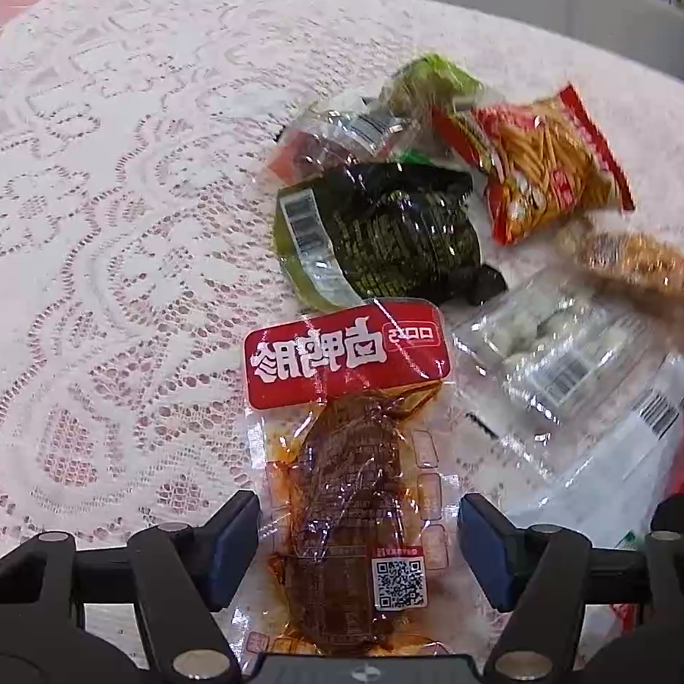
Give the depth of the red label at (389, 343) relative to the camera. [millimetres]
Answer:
165 millimetres
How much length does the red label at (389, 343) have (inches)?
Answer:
2.6 inches
